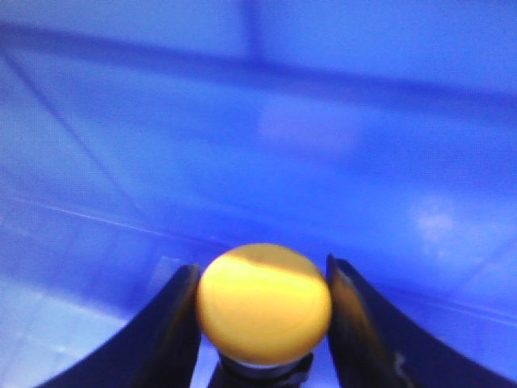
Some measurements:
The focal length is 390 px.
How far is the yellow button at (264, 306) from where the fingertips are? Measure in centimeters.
1.5 centimeters
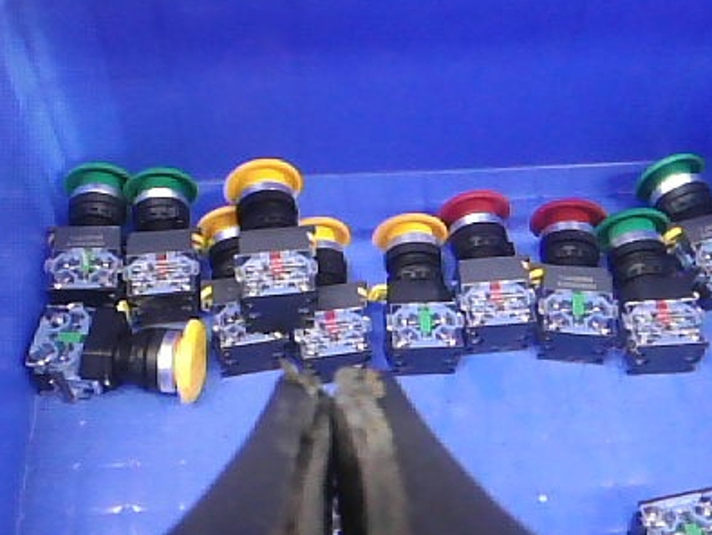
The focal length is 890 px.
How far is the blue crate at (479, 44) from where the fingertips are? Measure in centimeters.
35.0 centimeters
